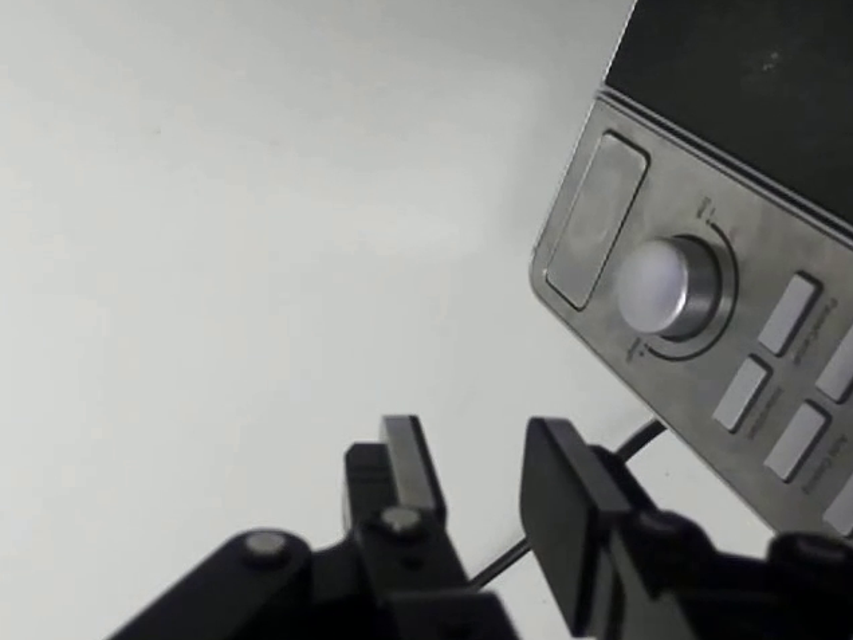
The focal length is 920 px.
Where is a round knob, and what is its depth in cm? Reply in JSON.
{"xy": [665, 279], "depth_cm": 27.9}
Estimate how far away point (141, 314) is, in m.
0.33
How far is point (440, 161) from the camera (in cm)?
33.7
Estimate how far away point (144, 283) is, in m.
0.33
